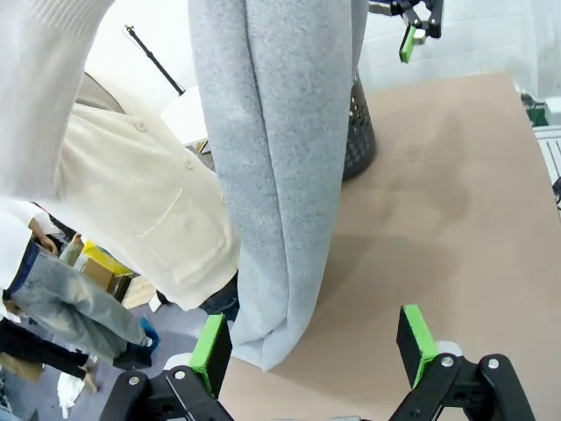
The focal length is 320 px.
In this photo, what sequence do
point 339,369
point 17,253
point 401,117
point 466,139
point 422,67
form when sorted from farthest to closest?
point 422,67 → point 17,253 → point 401,117 → point 466,139 → point 339,369

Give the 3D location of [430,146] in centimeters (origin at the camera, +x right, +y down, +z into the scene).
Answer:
(32.1, -14.5, 60.8)

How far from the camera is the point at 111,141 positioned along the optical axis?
490mm

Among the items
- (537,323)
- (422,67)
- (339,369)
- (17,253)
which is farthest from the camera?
(422,67)

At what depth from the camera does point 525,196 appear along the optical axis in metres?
0.434

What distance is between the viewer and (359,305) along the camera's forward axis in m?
0.496

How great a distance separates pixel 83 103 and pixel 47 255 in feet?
4.906

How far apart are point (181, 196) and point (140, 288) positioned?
6.877 ft

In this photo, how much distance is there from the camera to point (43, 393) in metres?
2.066

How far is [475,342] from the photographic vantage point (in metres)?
0.365

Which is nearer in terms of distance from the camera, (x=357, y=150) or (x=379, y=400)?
(x=379, y=400)

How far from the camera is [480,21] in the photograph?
120.6 cm

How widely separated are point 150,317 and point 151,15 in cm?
211.9

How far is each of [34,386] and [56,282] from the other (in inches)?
77.63

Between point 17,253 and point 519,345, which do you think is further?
point 17,253

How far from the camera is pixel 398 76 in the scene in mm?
1708

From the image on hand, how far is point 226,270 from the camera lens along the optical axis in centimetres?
69.2

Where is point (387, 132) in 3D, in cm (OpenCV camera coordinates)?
(25.1, -19.1, 69.2)

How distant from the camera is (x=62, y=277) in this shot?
5.048 ft

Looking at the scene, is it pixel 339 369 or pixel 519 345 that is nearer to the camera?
pixel 519 345

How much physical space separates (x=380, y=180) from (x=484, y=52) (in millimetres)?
1451

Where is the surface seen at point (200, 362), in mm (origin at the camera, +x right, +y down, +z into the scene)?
(-28, 52, 101)

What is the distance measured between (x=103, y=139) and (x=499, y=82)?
89.1 centimetres
